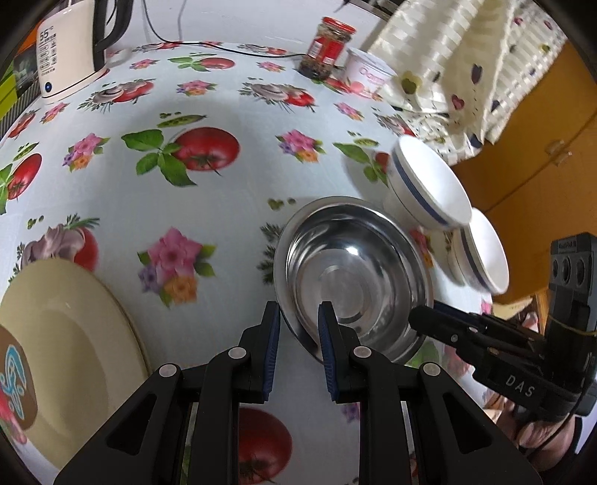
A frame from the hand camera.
(1) From the camera, how far is the steel bowl at [355, 276]?
Solution: 17 cm
(2) From the camera, how far is the spot at [203, 184]?
Solution: 18 cm
(3) From the camera, how far is the spot at [252, 116]?
Solution: 24 cm
(4) From the camera, how far is the worktop at [209, 224]?
Solution: 16 cm
(5) From the camera, how far is the spot at [332, 344]?
Solution: 8 cm
